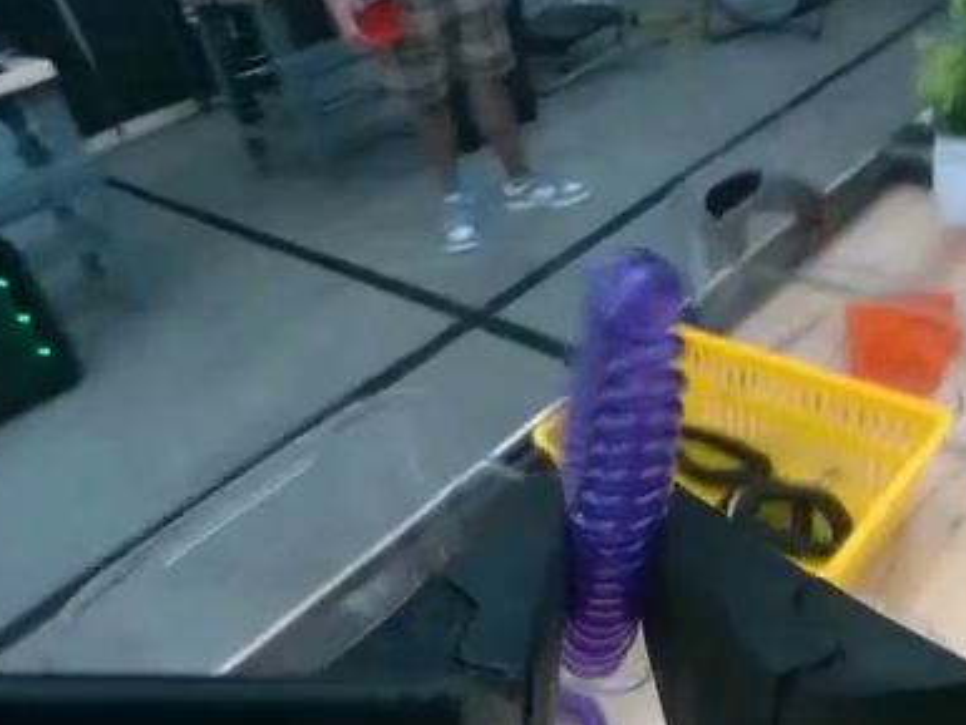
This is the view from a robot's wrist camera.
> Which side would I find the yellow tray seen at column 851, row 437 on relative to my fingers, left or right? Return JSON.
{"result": "right"}
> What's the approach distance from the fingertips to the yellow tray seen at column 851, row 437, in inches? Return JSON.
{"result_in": 9.9}
